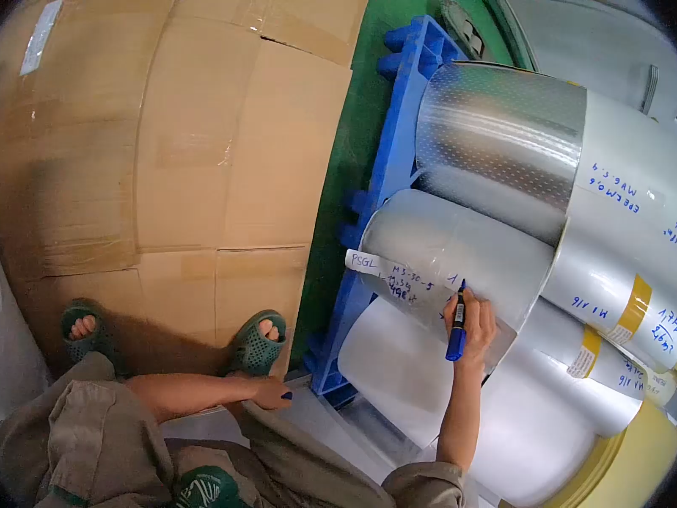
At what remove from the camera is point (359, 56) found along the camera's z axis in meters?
0.506

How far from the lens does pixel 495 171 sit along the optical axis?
40.6cm

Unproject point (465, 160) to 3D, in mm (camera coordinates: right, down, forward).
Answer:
(253, -185, 450)

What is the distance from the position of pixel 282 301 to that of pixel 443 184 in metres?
0.419

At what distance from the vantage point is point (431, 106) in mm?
469

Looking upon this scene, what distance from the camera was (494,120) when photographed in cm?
37.0

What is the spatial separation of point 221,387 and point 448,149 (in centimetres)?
58.6

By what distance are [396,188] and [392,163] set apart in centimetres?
5.8

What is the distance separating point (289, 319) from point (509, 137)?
0.554m

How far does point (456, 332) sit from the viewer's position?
0.312m

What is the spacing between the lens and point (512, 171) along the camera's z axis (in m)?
0.375

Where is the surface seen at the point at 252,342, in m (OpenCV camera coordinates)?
(-0.158, 0.162, 0.441)

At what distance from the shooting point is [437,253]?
1.390 feet

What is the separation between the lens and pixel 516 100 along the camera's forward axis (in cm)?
33.2

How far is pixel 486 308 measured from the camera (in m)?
0.314

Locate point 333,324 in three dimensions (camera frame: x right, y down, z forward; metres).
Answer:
(-0.013, 0.182, 0.656)

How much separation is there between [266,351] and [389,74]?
701 millimetres
